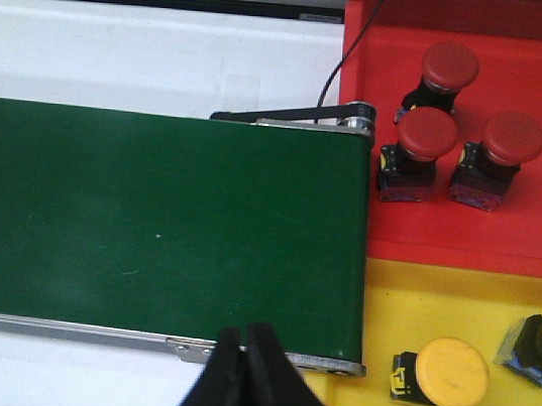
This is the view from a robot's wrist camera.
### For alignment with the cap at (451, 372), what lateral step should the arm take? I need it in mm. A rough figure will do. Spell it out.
One hundred seven millimetres to the right.

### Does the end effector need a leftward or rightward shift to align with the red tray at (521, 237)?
Right.

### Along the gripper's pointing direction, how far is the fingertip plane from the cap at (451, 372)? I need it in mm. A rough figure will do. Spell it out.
One hundred twenty-three millimetres.

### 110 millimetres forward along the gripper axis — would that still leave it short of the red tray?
Yes.

